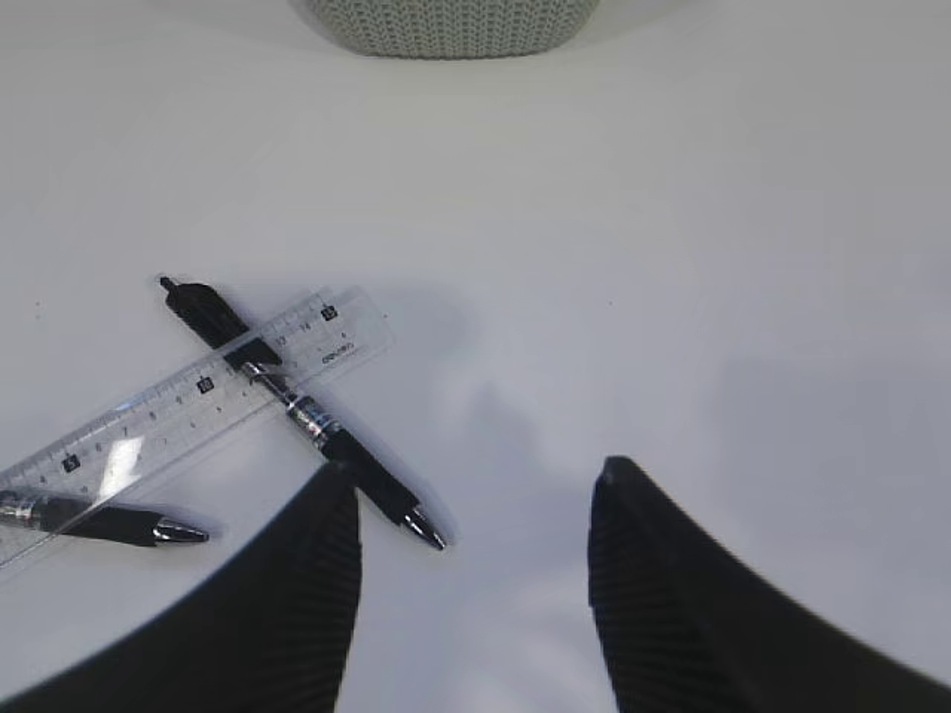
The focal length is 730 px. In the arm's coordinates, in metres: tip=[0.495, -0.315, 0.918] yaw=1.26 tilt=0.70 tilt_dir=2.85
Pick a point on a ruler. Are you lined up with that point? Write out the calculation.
Ruler: at (329, 333)
Spot straight below the gripper: (472, 510)
Gap right in the picture ≈ -0.052 m
Gap up in the picture ≈ 0.063 m
Picture right, in the arm's axes = (cos(yaw), sin(yaw)) = (cos(1.26), sin(1.26)) = (0.306, 0.952)
Picture up, in the arm's axes = (-sin(yaw), cos(yaw)) = (-0.952, 0.306)
Move = gap right × picture right + gap up × picture up = -0.052 × (0.306, 0.952) + 0.063 × (-0.952, 0.306) = (-0.076, -0.030) m
New position = tip + move = (0.495, -0.315) + (-0.076, -0.030) = (0.419, -0.345) m
Distance to move = √((-0.076)² + (-0.030)²) = 0.082 m
Lined up (within 0.02 m)? 0.082 ≥ 0.02, so no
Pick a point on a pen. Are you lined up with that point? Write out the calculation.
Pen: at (34, 511)
Spot straight below the gripper: (472, 510)
Gap right in the picture ≈ -0.144 m
Gap up in the picture ≈ 0.001 m
Picture right, in the arm's axes = (cos(yaw), sin(yaw)) = (cos(1.26), sin(1.26)) = (0.306, 0.952)
Picture up, in the arm's axes = (-sin(yaw), cos(yaw)) = (-0.952, 0.306)
Move = gap right × picture right + gap up × picture up = -0.144 × (0.306, 0.952) + 0.001 × (-0.952, 0.306) = (-0.045, -0.137) m
New position = tip + move = (0.495, -0.315) + (-0.045, -0.137) = (0.450, -0.452) m
Distance to move = √((-0.045)² + (-0.137)²) = 0.144 m
Lined up (within 0.02 m)? 0.144 ≥ 0.02, so no
